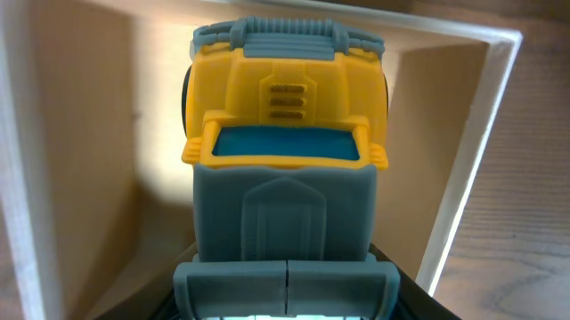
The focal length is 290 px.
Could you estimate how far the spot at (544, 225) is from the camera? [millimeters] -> 238 mm
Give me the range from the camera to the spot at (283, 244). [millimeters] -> 70 mm
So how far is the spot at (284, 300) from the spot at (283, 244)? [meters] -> 0.012 m
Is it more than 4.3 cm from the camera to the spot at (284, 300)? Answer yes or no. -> yes
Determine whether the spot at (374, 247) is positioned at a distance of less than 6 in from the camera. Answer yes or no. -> yes
